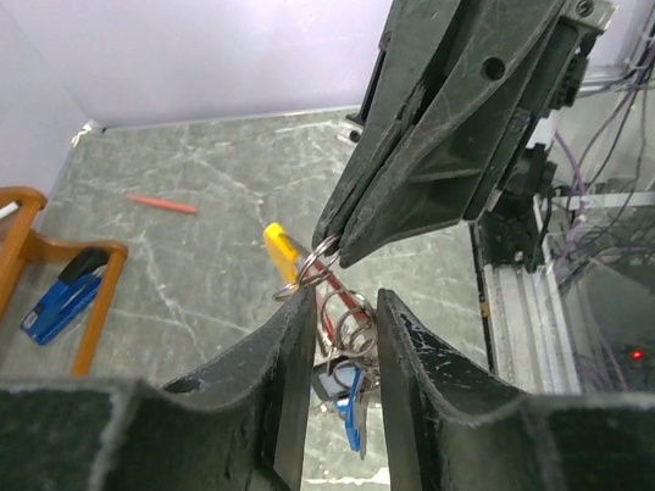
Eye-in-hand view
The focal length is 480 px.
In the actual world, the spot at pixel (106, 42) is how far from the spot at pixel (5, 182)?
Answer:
28.5 cm
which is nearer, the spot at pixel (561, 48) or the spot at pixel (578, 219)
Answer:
the spot at pixel (561, 48)
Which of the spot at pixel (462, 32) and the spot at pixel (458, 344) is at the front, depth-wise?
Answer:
the spot at pixel (462, 32)
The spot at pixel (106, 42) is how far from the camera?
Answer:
81.8 cm
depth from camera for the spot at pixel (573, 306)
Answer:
60.4 cm
